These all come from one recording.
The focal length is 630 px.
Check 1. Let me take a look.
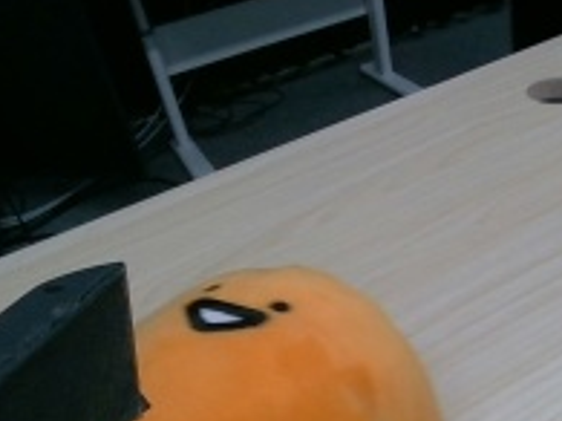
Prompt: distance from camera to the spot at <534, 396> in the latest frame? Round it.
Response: I'd say 0.25 m.

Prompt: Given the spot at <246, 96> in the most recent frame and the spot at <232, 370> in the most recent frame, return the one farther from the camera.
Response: That would be the spot at <246, 96> in the most recent frame.

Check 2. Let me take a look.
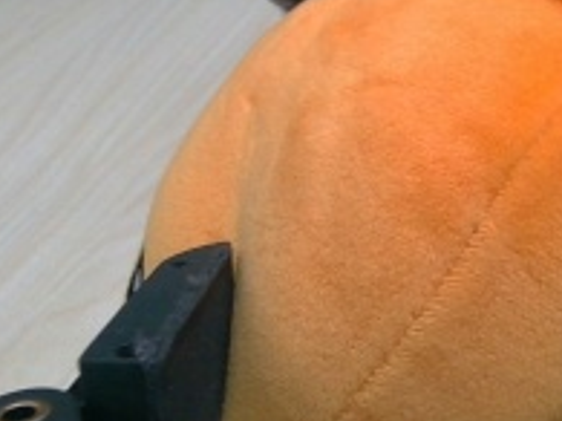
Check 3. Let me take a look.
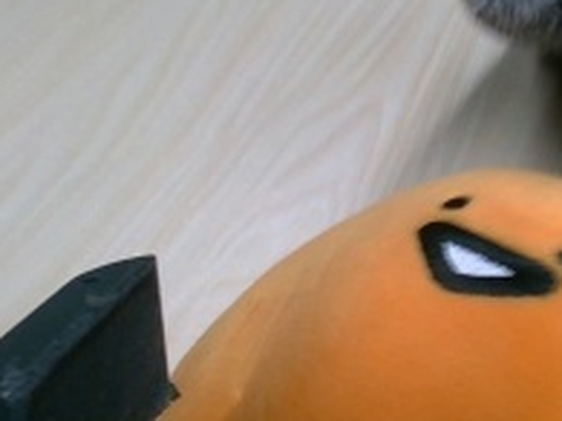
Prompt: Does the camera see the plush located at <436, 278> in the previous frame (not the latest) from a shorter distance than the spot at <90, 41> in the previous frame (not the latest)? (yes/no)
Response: Yes

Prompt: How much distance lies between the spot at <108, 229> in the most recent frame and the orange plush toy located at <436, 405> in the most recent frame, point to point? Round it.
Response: Somewhere around 0.21 m.

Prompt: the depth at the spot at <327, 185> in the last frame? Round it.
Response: I'd say 0.27 m.

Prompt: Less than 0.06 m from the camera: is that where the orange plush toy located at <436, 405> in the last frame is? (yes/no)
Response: No

